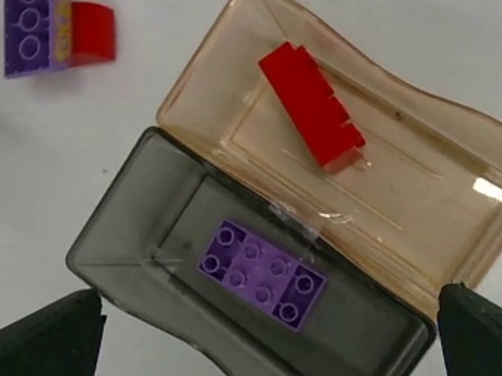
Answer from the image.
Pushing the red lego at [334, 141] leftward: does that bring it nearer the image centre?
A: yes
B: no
A
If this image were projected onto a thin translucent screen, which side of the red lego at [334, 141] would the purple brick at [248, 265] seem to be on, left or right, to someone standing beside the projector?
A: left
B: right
A
